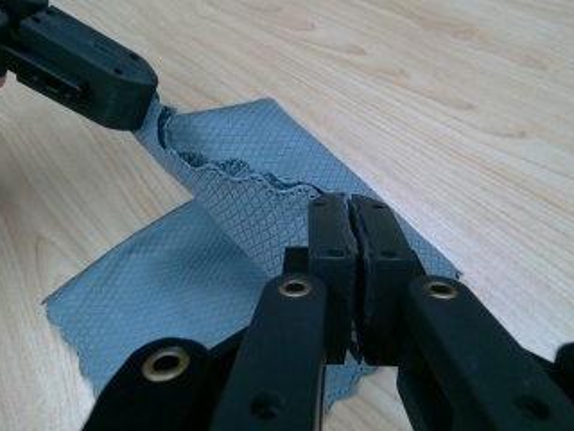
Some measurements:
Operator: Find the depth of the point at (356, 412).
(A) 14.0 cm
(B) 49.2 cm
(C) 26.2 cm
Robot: A
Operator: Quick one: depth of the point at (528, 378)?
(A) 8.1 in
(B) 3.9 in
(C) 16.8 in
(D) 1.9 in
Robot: D
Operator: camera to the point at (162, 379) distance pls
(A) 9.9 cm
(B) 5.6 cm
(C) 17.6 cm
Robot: B
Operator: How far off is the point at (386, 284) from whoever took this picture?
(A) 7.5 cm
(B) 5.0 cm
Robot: A
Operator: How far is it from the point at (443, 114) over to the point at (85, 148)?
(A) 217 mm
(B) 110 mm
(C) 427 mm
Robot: A
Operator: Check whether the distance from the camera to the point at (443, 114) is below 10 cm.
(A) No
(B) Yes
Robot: A
